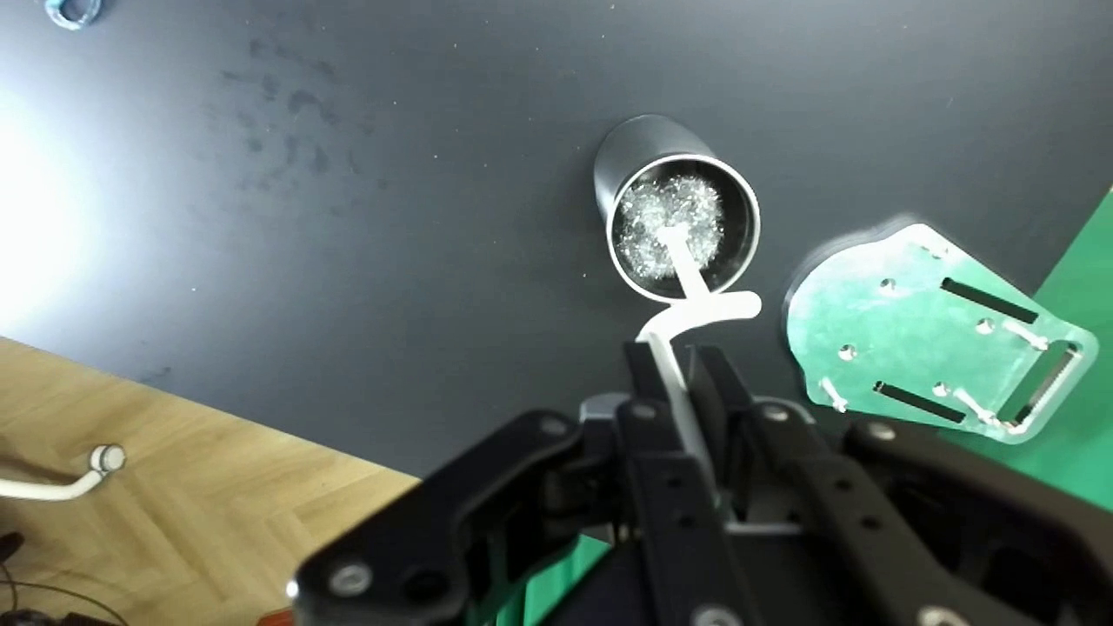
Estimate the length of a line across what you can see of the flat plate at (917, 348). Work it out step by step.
True size ≈ 29.1 cm
Edge pixels: (801, 268), (1043, 427)
Apparent size = √((1043 − 801)² + (427 − 268)²) = 290 px
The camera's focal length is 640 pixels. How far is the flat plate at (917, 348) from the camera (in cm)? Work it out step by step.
Depth = focal length × true size / apparent size = 640 × 29.1 / 290 = 64.2 cm
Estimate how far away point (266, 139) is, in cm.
57.7
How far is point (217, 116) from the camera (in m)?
0.572
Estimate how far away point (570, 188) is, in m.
0.579
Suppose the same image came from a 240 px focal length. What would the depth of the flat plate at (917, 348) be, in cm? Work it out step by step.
Depth = focal length × true size / apparent size = 240 × 29.1 / 290 = 24.1 cm
